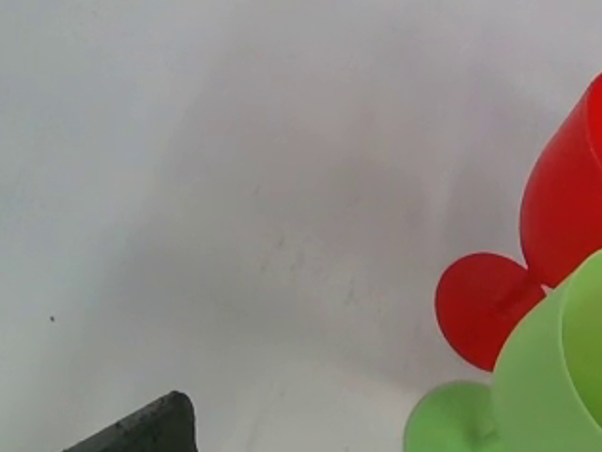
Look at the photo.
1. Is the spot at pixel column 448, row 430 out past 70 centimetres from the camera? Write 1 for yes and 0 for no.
0
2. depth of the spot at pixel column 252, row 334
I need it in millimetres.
386 millimetres
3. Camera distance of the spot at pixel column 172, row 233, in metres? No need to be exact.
0.41 metres
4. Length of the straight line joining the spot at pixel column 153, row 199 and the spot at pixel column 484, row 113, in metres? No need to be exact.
0.22 metres
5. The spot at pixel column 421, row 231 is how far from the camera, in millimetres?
436 millimetres
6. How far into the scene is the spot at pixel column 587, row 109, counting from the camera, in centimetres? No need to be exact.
27 centimetres
